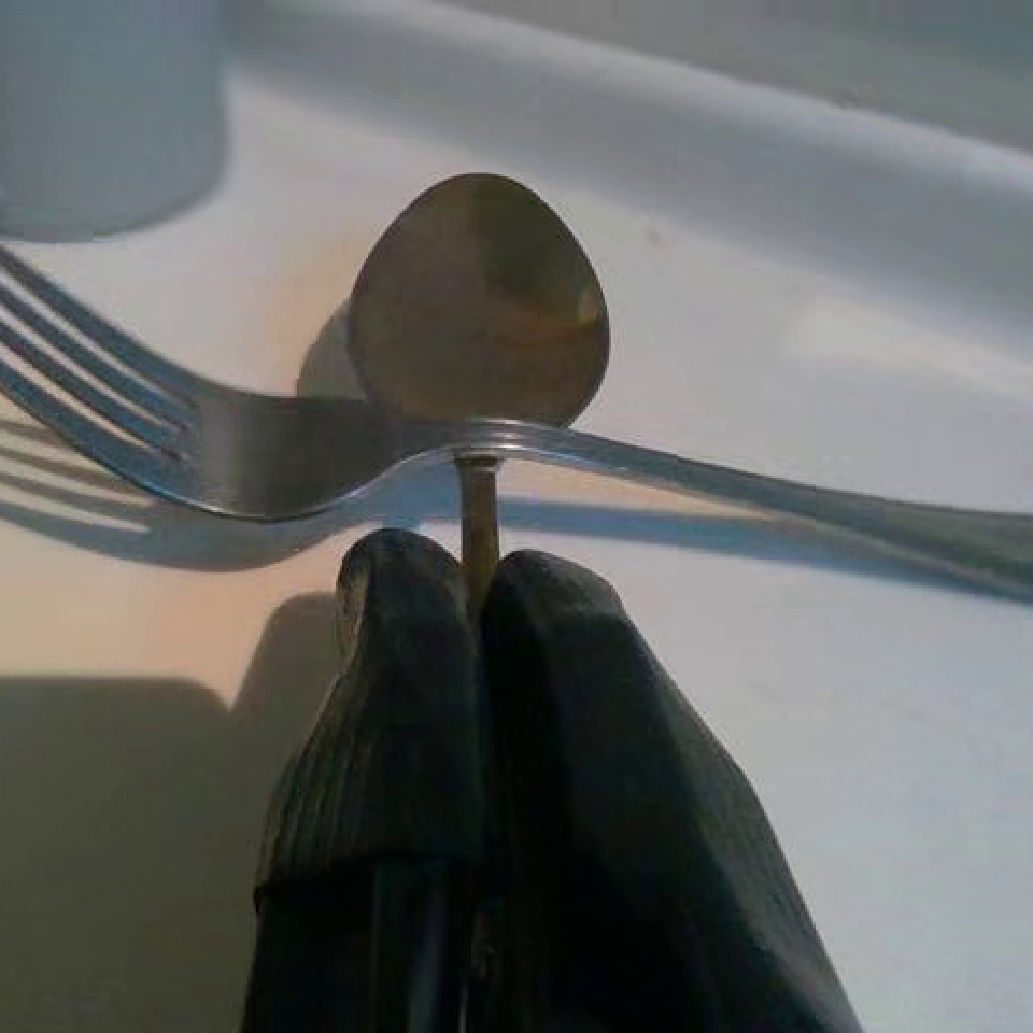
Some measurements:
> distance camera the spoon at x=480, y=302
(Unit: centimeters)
14.2
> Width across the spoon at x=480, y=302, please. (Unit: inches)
1.7
